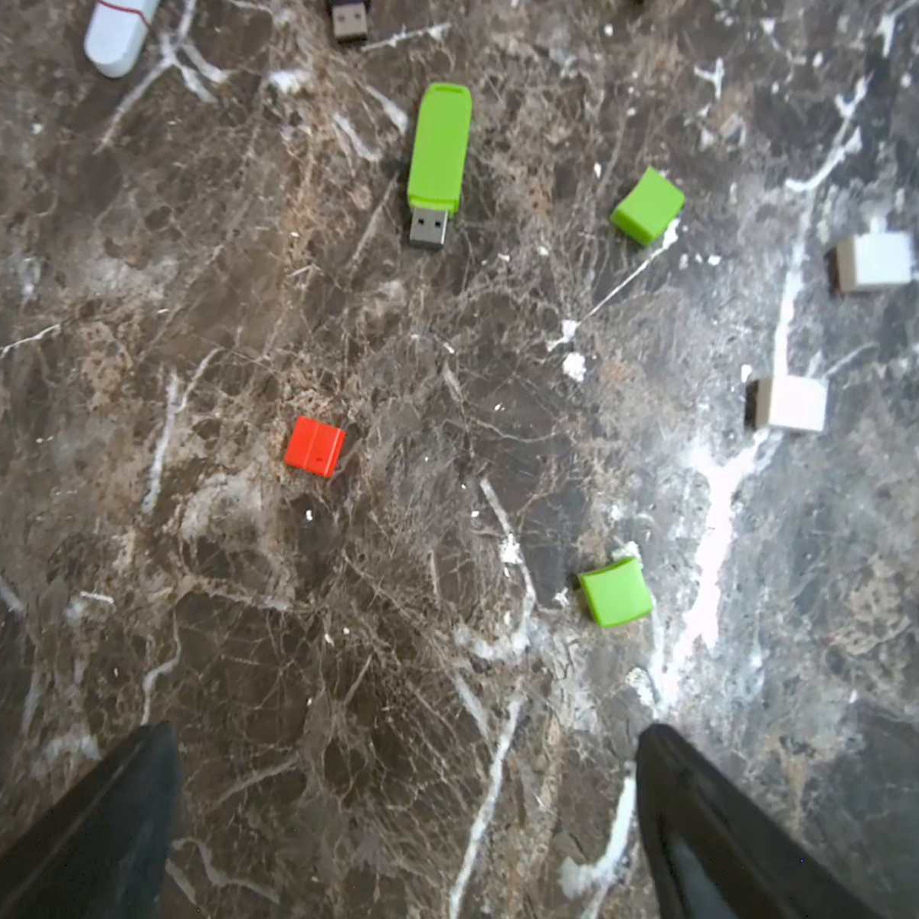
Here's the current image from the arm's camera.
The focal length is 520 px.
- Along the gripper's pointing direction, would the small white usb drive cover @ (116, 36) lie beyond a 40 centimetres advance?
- No.
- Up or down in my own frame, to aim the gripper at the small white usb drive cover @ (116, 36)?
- Up.
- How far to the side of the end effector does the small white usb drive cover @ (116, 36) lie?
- Left by 10.9 centimetres.
